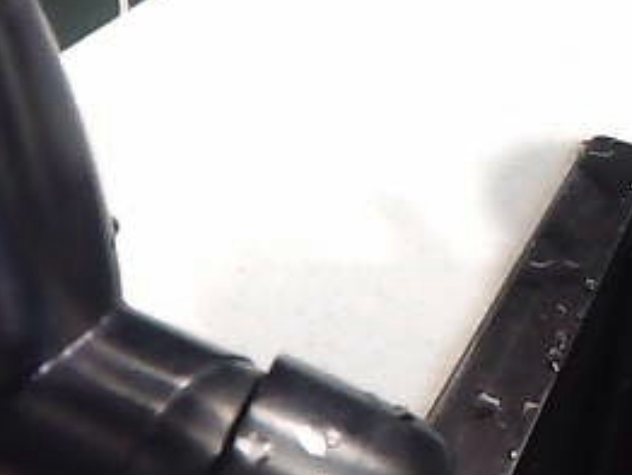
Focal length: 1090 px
The spot at pixel (389, 203) is at a depth of 34.6 centimetres.
From the lens, the spot at pixel (618, 54) is about 42.7 centimetres away.
The z-distance from the camera to the spot at pixel (300, 273) is 31.9 centimetres.
The depth at the spot at pixel (582, 259) is 31.9 centimetres.
Measured point to point, the spot at pixel (39, 444) and the spot at pixel (300, 273) are 16.5 centimetres apart.
In camera coordinates, the spot at pixel (39, 444) has a depth of 15.9 centimetres.
